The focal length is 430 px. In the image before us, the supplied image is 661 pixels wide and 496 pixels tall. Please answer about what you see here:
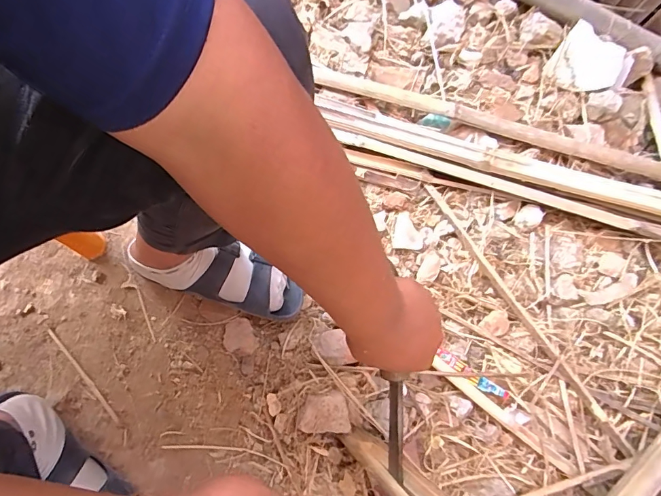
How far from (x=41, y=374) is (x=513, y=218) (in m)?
0.798

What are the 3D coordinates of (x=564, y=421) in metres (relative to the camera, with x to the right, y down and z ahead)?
(0.347, 0.262, 0.662)

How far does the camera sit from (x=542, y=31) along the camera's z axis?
0.882m

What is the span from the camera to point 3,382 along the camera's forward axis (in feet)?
1.865

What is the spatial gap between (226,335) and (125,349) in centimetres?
16.0

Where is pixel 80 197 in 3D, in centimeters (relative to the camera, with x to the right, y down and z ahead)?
(-19.2, -3.9, 31.3)

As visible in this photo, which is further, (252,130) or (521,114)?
(521,114)

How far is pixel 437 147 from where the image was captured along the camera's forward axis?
0.751 metres

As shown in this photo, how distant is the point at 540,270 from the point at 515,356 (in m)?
0.158

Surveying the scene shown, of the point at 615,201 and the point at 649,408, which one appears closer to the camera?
the point at 649,408

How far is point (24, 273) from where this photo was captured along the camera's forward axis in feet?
2.044

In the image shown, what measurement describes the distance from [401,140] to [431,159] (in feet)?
0.192

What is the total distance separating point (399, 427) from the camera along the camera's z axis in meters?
0.459

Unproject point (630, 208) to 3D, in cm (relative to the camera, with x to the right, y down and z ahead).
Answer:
(50.0, -6.3, 78.1)

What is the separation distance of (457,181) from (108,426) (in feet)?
2.220

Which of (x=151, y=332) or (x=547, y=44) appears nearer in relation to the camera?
(x=151, y=332)

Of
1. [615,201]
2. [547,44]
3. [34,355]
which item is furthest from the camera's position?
[547,44]

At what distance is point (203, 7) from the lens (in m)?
0.187

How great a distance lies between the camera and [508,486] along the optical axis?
0.608 metres

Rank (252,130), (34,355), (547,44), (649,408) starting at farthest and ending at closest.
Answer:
1. (547,44)
2. (649,408)
3. (34,355)
4. (252,130)

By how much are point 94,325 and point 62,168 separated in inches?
16.09

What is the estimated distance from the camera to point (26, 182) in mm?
300

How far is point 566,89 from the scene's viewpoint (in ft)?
2.798
